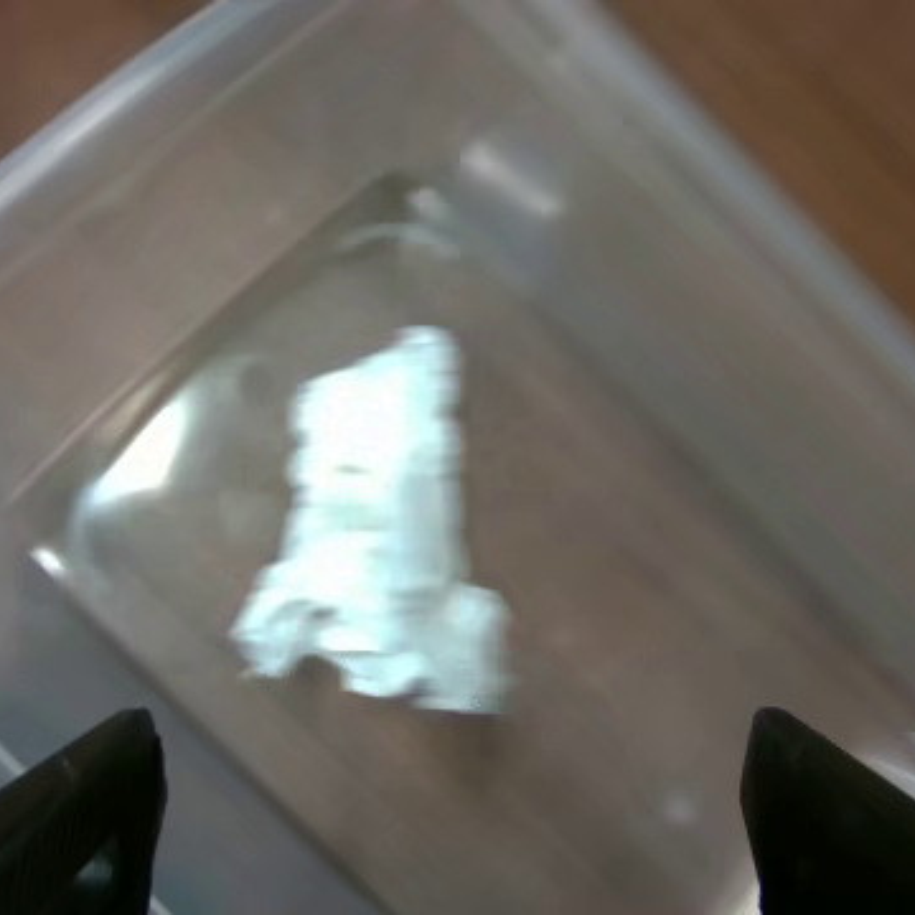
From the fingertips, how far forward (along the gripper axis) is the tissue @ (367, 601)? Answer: Still 10.2 centimeters.
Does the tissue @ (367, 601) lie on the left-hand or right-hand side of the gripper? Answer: Left, as far as I can tell.
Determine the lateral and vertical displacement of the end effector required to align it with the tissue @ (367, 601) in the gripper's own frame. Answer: The gripper should go 2.3 centimeters left and 5.3 centimeters down.
